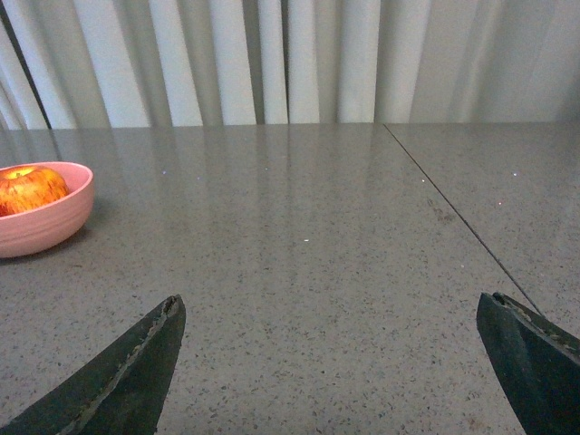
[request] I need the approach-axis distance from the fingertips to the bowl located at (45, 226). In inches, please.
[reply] 7.1
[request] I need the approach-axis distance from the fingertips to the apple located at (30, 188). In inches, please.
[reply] 8.5
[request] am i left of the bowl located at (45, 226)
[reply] No
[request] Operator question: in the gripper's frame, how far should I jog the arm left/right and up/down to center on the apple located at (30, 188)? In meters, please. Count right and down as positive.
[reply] (-0.243, 0.066)
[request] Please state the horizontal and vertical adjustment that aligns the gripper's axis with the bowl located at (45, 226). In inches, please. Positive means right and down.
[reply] (-8.4, 3.3)
